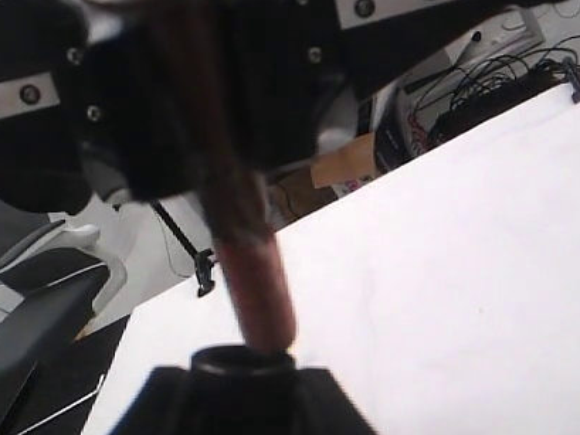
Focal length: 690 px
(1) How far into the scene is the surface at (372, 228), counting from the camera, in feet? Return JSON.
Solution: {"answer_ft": 2.1}
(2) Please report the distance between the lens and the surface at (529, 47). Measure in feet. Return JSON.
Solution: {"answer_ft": 9.4}
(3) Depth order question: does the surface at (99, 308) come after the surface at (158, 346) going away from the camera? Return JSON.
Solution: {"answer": true}
